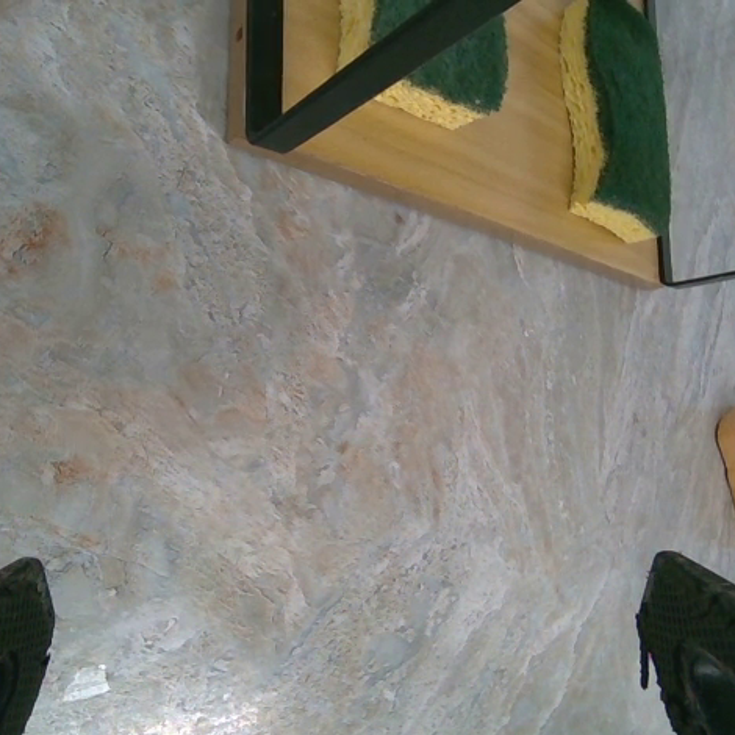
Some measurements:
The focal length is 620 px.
### Looking at a transparency of this image from the side where it reads correctly, is the bottom board located at [496, 164] to the right or left?
Right

### If a marble started at the bottom board located at [496, 164] and rolled straight toward the right edge of the photo, would it cross the photo's centre line?
No

